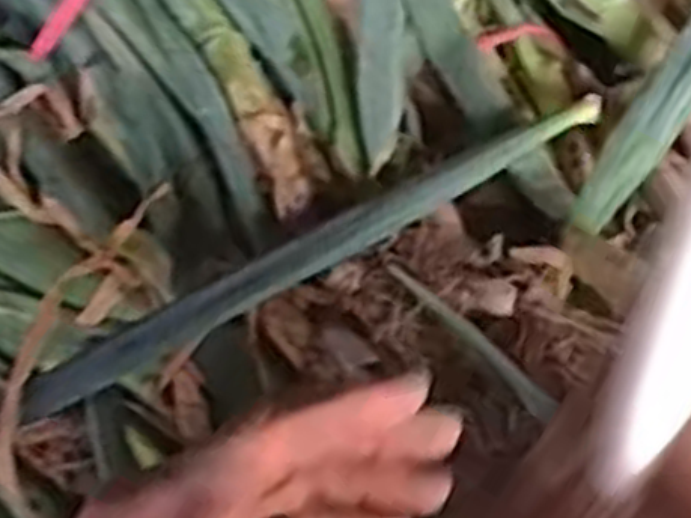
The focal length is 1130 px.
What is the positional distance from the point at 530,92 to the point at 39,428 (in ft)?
1.290

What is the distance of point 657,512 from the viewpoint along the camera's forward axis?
337mm

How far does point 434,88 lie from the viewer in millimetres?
812

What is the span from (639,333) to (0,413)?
1.411ft

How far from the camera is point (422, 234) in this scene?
719mm

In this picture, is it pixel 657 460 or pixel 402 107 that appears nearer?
pixel 657 460

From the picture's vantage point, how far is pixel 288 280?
0.697 m

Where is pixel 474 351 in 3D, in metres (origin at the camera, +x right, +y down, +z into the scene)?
(0.080, 0.056, 0.687)

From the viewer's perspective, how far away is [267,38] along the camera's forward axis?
30.31 inches

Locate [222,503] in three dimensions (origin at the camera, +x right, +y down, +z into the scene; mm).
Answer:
(-32, 66, 320)

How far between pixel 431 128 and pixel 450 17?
0.083 m

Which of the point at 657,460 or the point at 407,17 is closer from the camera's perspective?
the point at 657,460

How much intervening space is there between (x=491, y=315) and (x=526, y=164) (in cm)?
10.8

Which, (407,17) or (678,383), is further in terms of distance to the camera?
(407,17)

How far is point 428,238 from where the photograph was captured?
2.363 ft

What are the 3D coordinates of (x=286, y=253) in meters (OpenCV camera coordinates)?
(-0.034, -0.004, 0.696)

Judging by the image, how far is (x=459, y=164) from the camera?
0.720m

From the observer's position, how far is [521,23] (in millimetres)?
823

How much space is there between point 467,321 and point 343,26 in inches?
9.48

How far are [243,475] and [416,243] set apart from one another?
41.1 cm

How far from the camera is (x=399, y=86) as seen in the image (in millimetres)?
776
